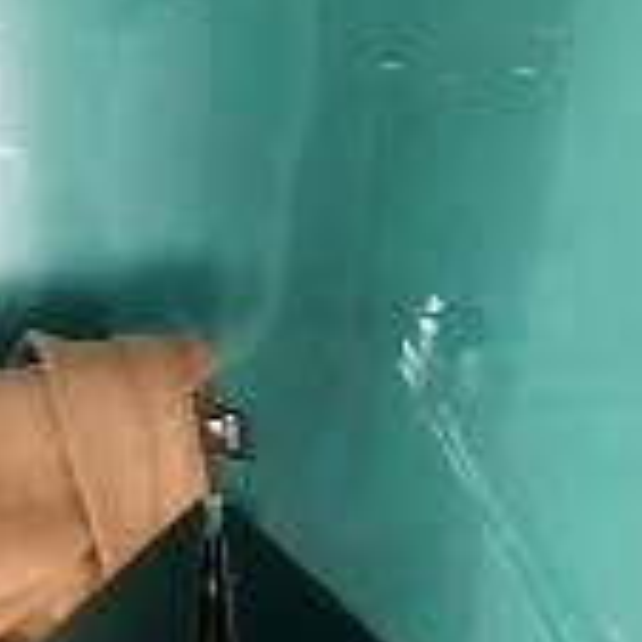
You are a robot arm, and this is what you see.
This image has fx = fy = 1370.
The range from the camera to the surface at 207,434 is 32.1 centimetres.
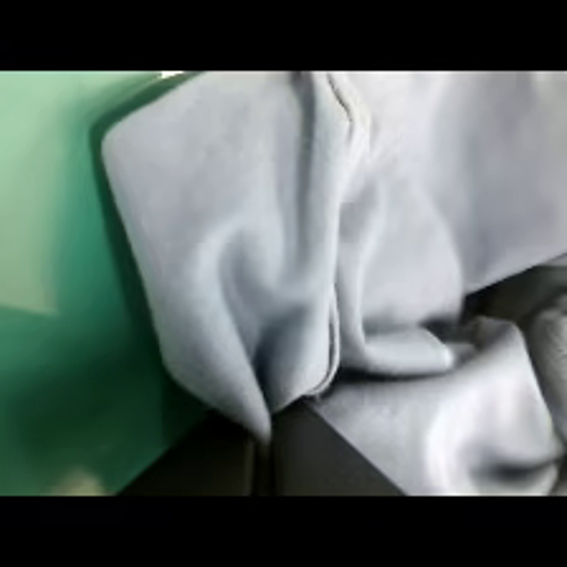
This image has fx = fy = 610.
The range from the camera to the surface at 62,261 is 11.1 centimetres.
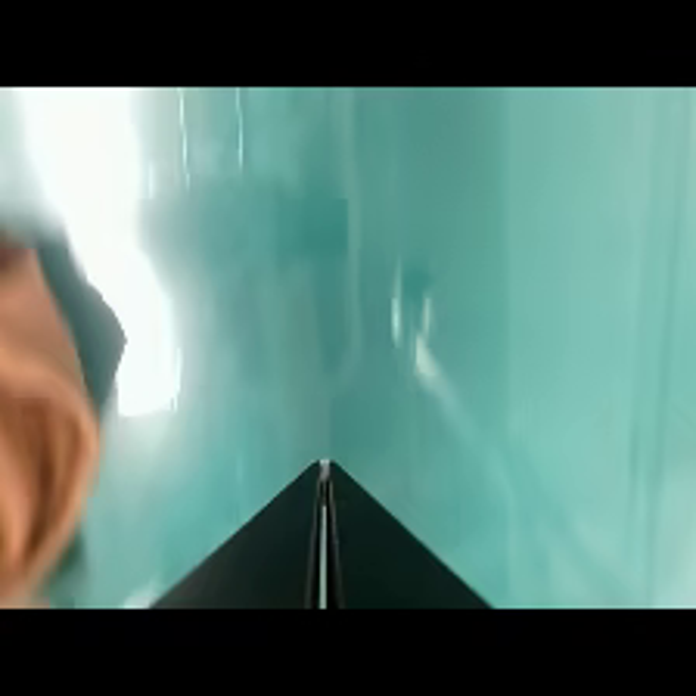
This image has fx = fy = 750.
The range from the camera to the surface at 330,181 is 24.6 centimetres.
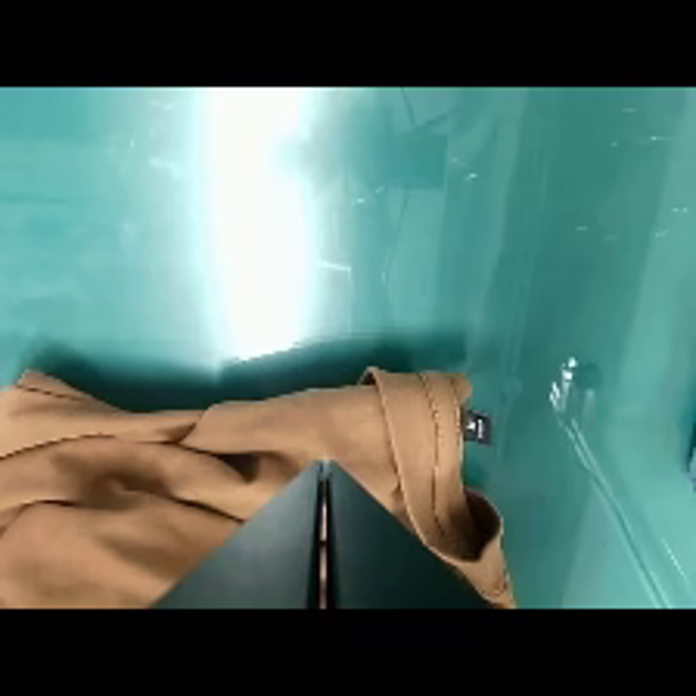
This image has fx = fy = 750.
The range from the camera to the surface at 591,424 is 34.3 centimetres.
